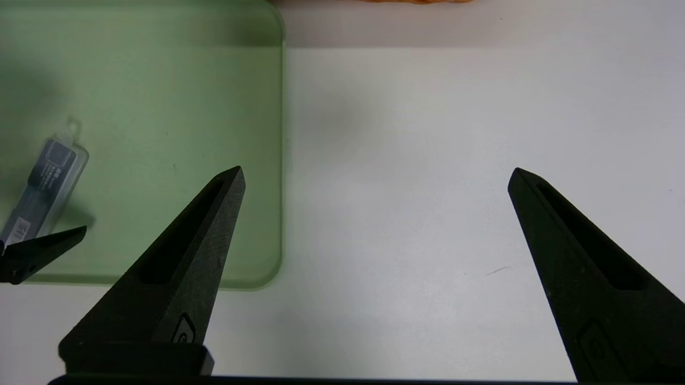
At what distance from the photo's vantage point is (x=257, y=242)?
329 mm

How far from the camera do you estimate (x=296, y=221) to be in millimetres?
328

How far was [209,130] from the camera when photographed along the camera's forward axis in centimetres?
32.6

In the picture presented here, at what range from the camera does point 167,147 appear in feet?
1.078

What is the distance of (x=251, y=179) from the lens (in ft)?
1.072

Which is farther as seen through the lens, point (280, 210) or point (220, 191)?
point (280, 210)

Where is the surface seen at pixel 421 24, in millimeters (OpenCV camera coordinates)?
(69, -156, 316)

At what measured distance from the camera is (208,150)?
0.327 metres

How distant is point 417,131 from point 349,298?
16.9cm

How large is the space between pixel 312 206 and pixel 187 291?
252 mm

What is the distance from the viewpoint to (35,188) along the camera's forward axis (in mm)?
321

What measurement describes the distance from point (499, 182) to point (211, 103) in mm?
278

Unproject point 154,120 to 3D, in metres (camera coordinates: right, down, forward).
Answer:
(-0.182, -0.071, 0.328)

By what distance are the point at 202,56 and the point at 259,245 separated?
18.6cm

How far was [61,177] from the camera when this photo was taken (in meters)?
0.320

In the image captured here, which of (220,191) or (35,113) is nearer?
(220,191)

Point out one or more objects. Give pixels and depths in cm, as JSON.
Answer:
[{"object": "white table", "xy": [417, 160], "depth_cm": 32.1}]

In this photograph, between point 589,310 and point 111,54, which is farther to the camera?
point 111,54
